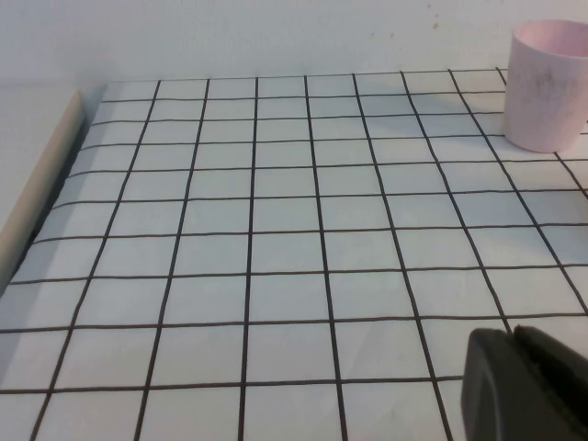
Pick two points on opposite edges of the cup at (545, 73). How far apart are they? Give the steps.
True span ≈ 10.6 cm
Edges: (545, 19), (545, 152)
Span in pixels = 152 − 19 = 133 px
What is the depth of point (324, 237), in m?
0.361
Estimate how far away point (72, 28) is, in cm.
50.1
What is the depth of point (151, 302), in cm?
31.9
